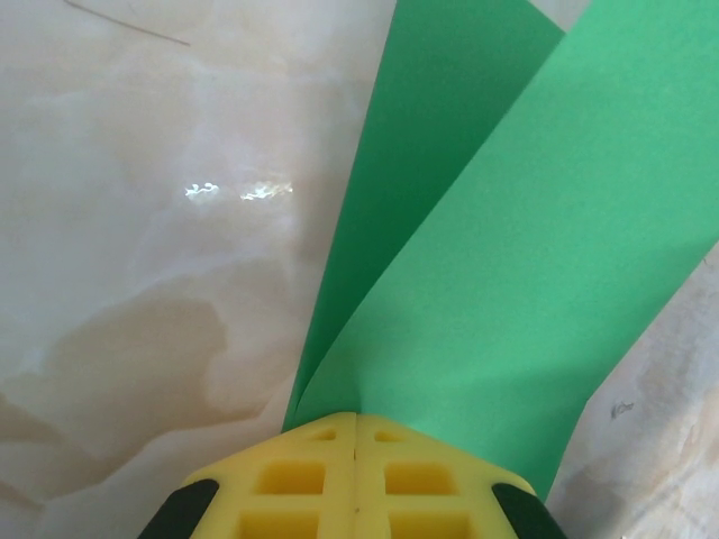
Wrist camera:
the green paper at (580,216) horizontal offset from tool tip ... right: 6 cm
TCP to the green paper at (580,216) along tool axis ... 4 cm
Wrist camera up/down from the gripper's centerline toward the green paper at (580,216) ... up
